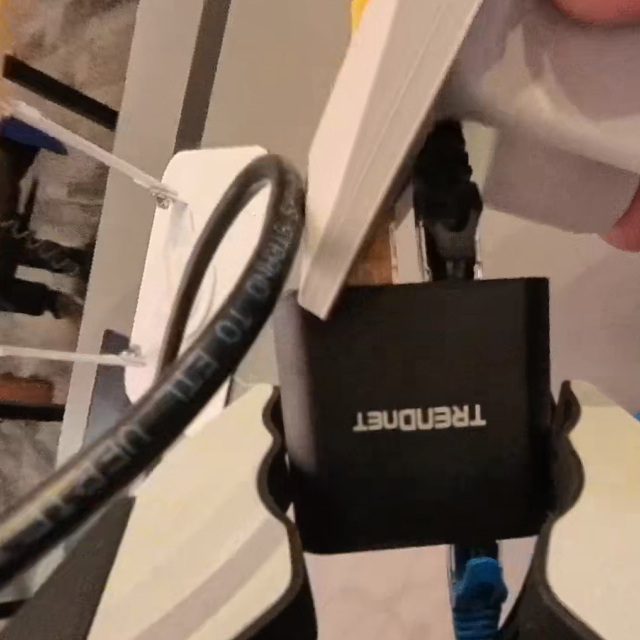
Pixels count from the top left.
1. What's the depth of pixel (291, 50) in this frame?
42.2 centimeters.
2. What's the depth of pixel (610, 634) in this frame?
5.2 centimeters.
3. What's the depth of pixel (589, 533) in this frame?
6.8 centimeters.
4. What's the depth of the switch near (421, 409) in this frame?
8.7 centimeters.
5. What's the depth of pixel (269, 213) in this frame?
9.1 centimeters.
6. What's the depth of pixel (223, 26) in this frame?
50.4 centimeters.
